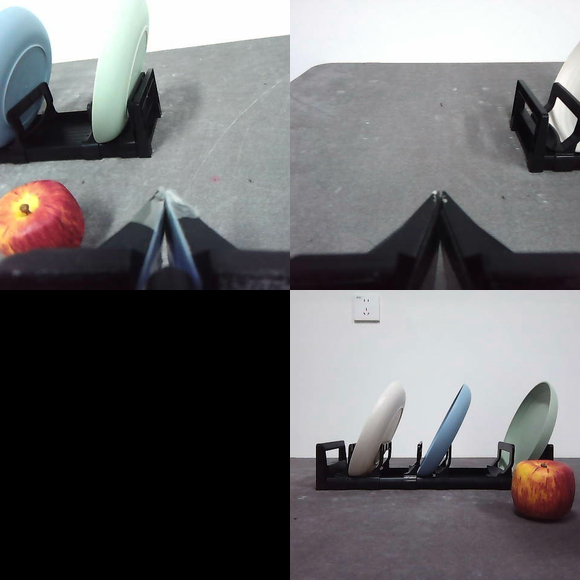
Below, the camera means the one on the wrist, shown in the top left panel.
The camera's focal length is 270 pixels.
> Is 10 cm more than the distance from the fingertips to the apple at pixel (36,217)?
no
